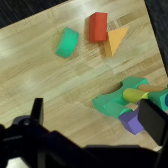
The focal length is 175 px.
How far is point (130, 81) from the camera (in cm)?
53.4
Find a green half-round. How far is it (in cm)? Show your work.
Pixel: (67, 43)
Endpoints: (62, 56), (73, 30)
Span in pixels = sqrt((73 - 62)**2 + (56 - 30)**2) = 28 px
Real span ~ 7.7 cm
Distance = focal length * real span / span in pixels = 175 * 7.7 / 28 = 48.1 cm
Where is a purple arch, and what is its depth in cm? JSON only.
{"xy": [132, 120], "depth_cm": 37.1}
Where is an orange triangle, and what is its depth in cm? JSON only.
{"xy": [114, 40], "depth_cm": 49.8}
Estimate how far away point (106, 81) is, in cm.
55.5
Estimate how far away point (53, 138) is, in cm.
9.1
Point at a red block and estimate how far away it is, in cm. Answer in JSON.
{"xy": [98, 27], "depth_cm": 47.9}
